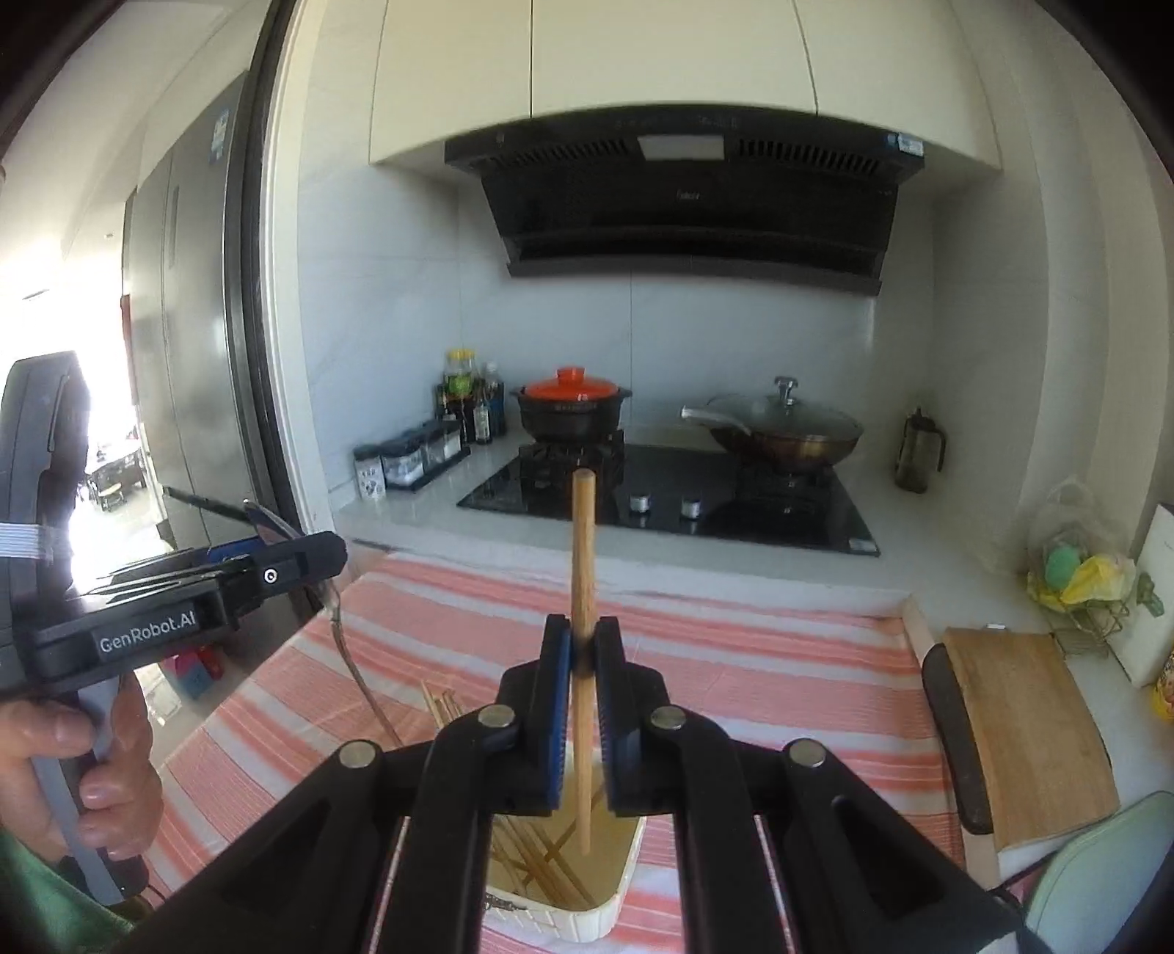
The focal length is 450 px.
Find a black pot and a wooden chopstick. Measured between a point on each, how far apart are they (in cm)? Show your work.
Black pot: pixel (564, 422), depth ~ 85.2 cm
Wooden chopstick: pixel (585, 617), depth ~ 12.4 cm
Difference across the image ~ 19.6 cm
Depth difference = 85.2 - 12.4 = 72.8 cm
Total distance = sqrt(difference across the image**2 + depth difference**2) = sqrt(19.6**2 + 72.8**2) = 75.4 cm
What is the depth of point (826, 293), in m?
0.87
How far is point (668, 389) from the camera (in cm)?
109.3
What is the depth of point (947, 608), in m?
0.47
